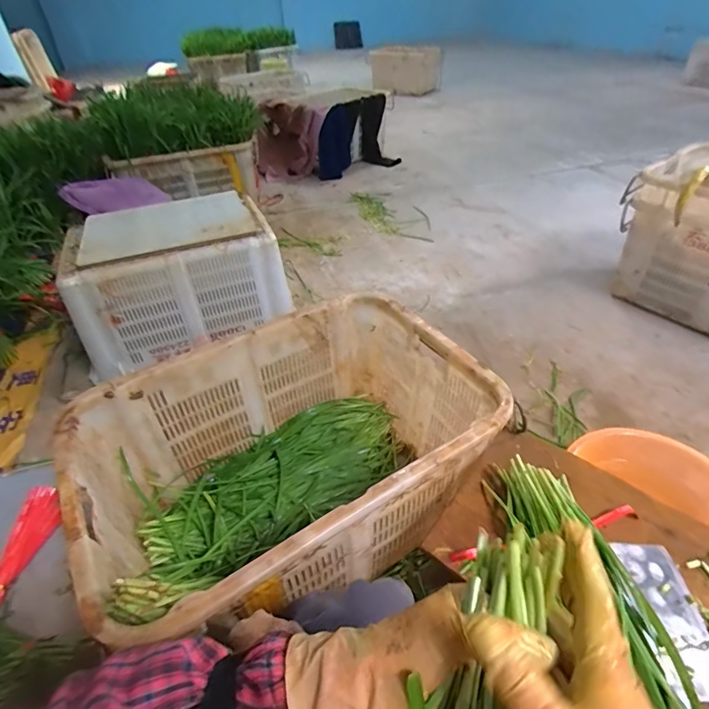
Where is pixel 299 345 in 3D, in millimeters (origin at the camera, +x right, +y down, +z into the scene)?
(-124, -21, 973)

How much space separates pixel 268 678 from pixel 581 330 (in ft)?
4.654

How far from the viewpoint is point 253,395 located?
0.987 meters

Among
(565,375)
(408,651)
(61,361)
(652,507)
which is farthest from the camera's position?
(61,361)

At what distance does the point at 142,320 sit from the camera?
1.263m

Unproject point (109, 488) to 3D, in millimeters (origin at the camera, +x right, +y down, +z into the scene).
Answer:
(-455, 248, 797)

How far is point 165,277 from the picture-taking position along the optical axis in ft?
4.070

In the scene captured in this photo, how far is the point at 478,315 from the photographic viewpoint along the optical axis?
5.018 feet

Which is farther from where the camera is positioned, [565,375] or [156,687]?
[565,375]

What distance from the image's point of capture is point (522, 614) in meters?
0.260

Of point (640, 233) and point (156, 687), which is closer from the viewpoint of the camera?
point (156, 687)

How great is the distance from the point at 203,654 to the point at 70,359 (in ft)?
4.736

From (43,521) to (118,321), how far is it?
541 mm

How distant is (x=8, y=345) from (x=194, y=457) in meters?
1.028

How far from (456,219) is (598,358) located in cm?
113.5

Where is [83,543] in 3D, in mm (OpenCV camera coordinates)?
(-354, 247, 561)

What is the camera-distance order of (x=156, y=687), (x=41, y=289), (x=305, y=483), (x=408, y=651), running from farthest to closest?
(x=41, y=289)
(x=305, y=483)
(x=156, y=687)
(x=408, y=651)

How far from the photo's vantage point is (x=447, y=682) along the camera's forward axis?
259mm

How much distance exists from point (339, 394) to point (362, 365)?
0.323 feet

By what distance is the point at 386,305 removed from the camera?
96.0 centimetres

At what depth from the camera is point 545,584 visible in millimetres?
260

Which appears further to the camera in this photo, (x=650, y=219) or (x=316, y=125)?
(x=316, y=125)

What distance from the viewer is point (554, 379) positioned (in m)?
1.259
